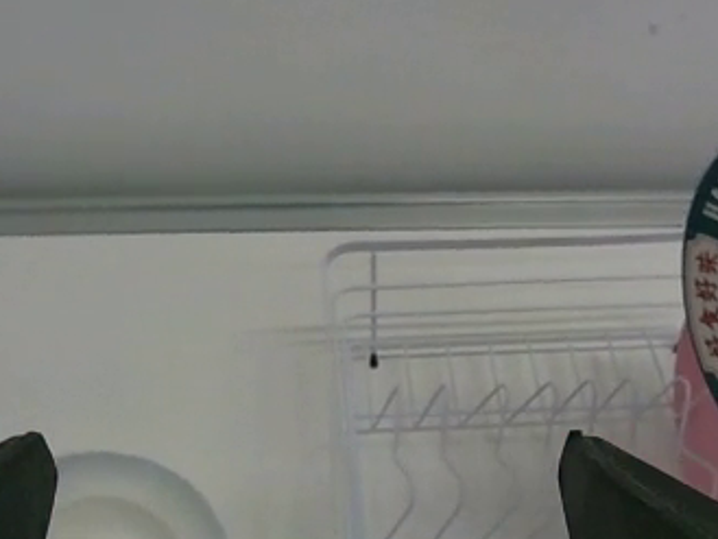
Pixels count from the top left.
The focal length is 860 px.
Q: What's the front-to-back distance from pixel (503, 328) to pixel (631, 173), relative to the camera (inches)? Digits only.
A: 4.5
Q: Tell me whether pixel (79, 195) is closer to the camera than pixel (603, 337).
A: No.
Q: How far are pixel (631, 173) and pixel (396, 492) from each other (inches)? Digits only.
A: 15.0
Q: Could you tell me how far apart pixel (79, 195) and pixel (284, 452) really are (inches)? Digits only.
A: 12.8
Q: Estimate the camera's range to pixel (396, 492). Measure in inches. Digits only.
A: 22.6
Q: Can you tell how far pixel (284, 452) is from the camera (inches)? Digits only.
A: 23.3
